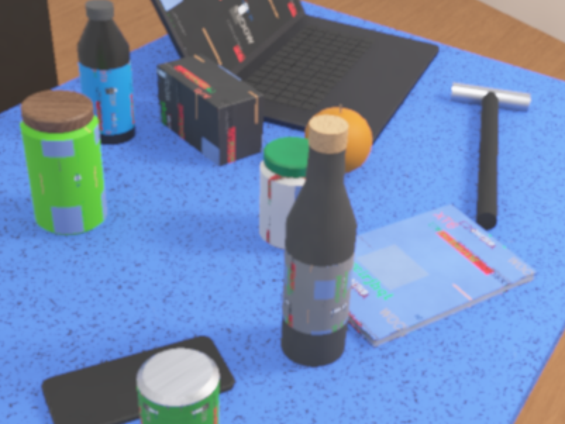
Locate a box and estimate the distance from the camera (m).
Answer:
(210,109), 1.035 m

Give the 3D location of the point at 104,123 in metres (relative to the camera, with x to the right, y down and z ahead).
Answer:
(-0.205, -0.103, 1.079)

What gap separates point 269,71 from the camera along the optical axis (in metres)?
1.257

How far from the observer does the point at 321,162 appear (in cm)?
68.9

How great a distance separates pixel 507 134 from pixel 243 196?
1.272 feet

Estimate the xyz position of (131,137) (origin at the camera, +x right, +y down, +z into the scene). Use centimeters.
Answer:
(-18.0, -9.0, 110.8)

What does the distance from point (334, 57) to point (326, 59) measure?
1.8 centimetres

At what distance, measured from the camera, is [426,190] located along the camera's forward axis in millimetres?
1042

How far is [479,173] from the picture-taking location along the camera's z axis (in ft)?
3.419

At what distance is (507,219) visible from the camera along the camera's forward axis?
0.999 metres

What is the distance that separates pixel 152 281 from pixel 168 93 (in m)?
0.303

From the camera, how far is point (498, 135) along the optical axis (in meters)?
1.122

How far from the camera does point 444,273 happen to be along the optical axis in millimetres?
893

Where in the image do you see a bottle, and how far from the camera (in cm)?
[319, 252], 71.8 cm

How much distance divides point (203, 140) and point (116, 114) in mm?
104

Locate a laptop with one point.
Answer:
[264, 21]

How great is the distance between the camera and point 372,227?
0.975 meters
